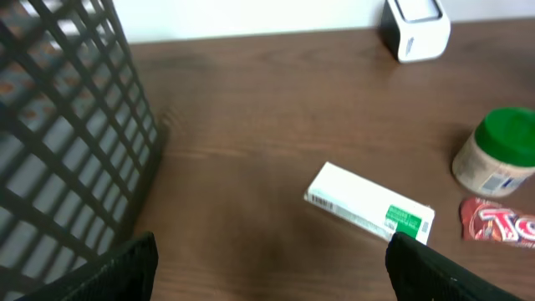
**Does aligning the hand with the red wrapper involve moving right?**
yes

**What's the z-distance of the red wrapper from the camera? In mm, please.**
278

